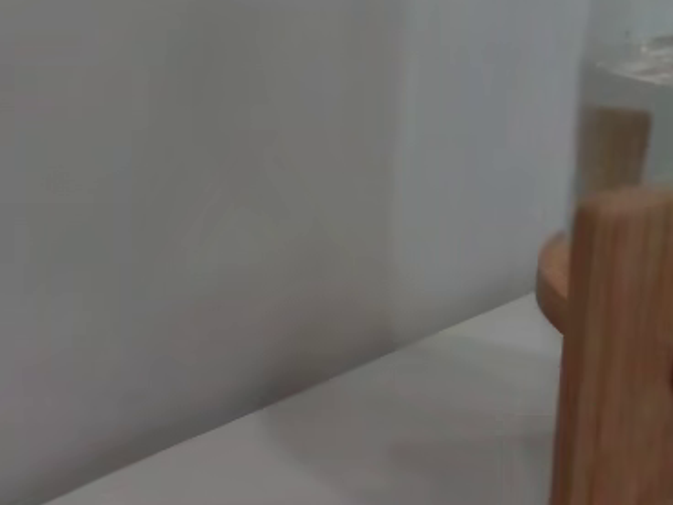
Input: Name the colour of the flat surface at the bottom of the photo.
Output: Pale grey or off-white
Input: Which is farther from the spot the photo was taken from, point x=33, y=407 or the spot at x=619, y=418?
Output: Point x=33, y=407
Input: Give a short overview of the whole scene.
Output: A plain, pale surface meets a smooth grey wall, with soft shadows falling across both. Brown wooden pieces stand along the right side, including an upright one in front and a rounded one behind it, and something clear and shiny is partly visible in the upper right corner. The rest of the view is empty and somewhat blurry.
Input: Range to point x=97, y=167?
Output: Approx. 39.8 cm
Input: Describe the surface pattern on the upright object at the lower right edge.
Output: Streaky, wood-like vertical grain
